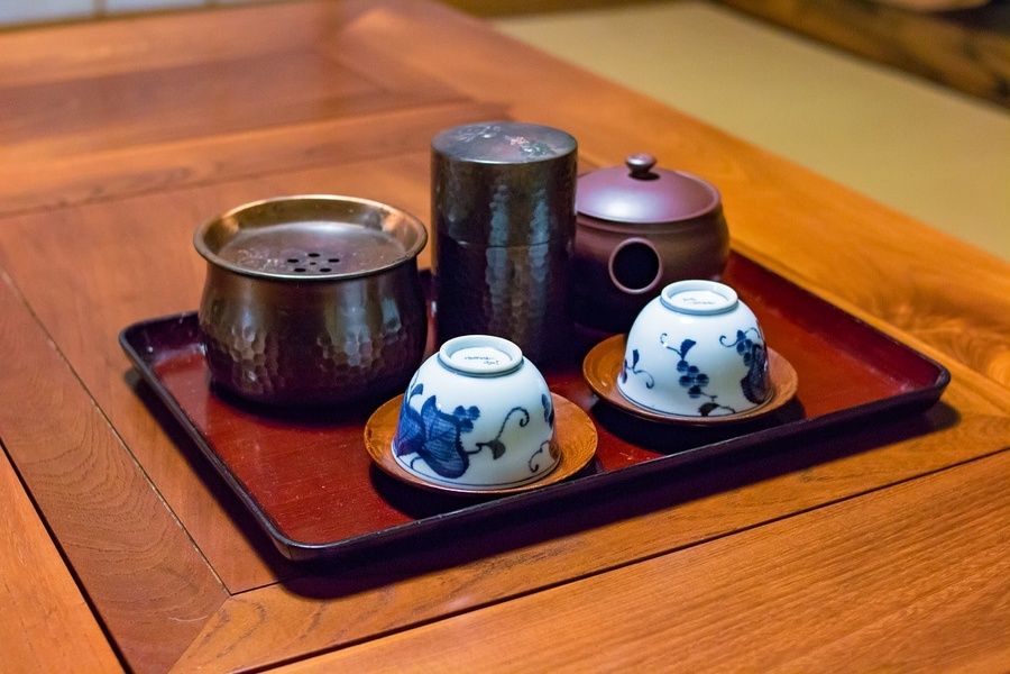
the hammered copper bowl width, estimated ... 12.0 centimetres
true width of the inverted teacup seen at (477, 417) ... 7.8 centimetres
breadth of the purple clay teapot ... 9.8 centimetres
